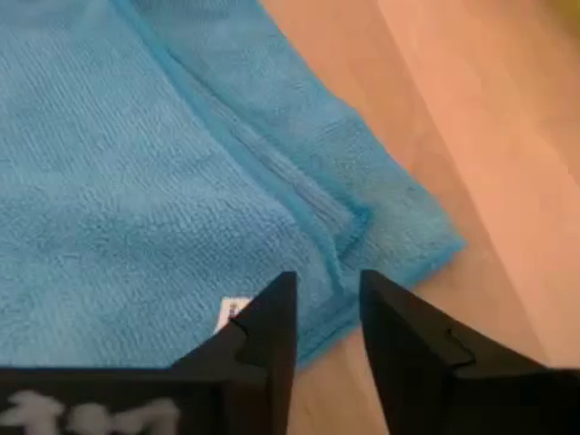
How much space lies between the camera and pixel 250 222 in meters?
0.131

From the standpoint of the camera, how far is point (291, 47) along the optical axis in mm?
186

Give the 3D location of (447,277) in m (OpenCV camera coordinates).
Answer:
(0.057, 0.022, 0.142)

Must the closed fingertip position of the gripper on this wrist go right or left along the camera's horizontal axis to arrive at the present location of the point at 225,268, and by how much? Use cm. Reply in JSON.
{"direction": "left", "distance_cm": 3.2}

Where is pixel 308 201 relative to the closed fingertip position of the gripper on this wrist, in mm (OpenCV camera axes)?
(-3, -25, 35)

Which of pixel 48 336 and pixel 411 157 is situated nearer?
pixel 48 336

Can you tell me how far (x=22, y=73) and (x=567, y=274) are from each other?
224 mm

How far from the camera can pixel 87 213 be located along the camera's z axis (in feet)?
0.439

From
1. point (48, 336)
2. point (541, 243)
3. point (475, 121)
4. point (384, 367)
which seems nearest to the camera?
point (384, 367)

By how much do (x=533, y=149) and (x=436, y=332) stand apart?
13.8 centimetres

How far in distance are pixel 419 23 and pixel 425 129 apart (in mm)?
69

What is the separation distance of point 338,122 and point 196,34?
8.4cm

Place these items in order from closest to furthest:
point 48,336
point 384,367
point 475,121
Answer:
point 384,367 → point 48,336 → point 475,121

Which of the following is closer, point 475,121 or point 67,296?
point 67,296

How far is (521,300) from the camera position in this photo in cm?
14.0

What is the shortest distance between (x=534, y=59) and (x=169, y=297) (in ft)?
0.665

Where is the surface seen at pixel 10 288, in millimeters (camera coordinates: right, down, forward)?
(-93, 23, 128)

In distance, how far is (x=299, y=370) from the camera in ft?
0.415

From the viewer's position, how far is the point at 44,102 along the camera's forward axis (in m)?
0.150

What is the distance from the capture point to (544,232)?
152 mm

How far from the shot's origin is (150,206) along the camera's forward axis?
0.134 m

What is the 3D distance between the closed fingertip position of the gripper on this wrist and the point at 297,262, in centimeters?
2.2

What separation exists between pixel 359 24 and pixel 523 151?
0.331 ft

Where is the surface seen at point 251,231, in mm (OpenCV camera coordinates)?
(-13, 5, 130)

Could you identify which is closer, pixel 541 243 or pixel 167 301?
pixel 167 301

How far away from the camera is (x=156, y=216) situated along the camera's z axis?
0.133 meters

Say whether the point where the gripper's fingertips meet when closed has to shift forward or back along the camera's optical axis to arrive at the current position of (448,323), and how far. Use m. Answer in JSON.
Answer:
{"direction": "back", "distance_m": 0.037}
